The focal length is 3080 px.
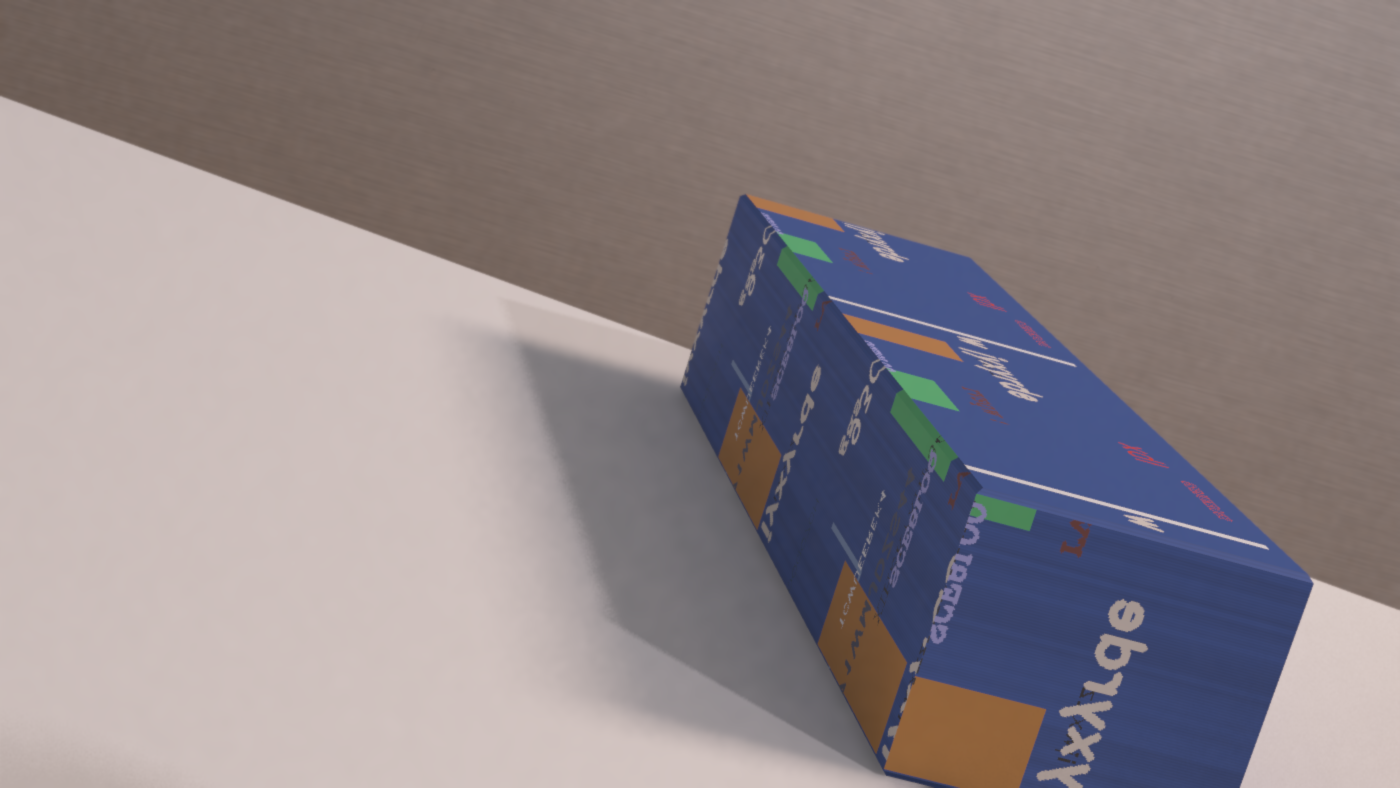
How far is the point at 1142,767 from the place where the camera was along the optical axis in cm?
39.3

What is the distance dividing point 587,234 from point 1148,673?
2811 mm

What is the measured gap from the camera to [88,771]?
312 mm

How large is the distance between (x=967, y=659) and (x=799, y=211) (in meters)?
0.19

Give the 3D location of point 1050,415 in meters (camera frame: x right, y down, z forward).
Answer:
(0.051, 0.003, 0.444)

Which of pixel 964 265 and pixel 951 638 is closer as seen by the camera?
pixel 951 638

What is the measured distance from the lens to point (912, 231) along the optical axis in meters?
3.21

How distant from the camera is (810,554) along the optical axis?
0.45 meters

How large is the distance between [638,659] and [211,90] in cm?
279.2

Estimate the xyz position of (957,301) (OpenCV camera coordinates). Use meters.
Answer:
(0.044, -0.016, 0.520)

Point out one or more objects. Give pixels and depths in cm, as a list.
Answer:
- box [981, 522]: 38.2 cm

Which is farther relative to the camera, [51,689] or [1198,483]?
[1198,483]

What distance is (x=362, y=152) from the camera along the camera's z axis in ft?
10.35

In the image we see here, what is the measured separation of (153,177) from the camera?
62.1cm

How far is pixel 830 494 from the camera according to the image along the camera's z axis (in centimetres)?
44.9

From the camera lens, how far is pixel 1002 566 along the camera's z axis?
38.4cm

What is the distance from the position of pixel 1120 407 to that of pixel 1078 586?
8.7 cm

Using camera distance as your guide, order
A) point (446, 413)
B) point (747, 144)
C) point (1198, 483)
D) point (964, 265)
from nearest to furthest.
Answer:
1. point (1198, 483)
2. point (446, 413)
3. point (964, 265)
4. point (747, 144)
